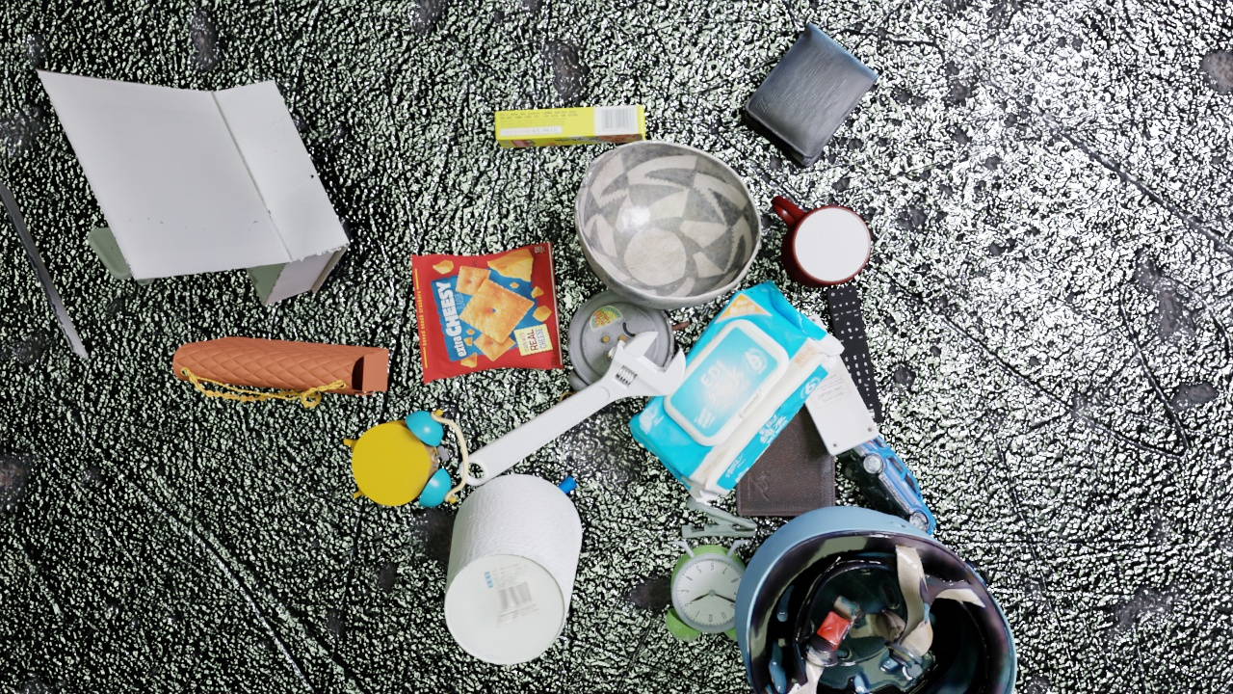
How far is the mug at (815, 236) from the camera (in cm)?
84.8
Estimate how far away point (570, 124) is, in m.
0.87
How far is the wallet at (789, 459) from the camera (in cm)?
88.6
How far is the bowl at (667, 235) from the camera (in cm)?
85.2
